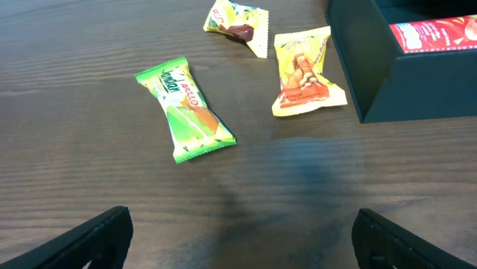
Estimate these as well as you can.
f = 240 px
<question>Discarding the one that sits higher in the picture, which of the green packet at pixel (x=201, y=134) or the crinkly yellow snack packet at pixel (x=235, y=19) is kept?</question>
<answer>the green packet</answer>
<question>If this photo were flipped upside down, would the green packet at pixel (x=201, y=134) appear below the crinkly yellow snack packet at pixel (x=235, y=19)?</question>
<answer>no</answer>
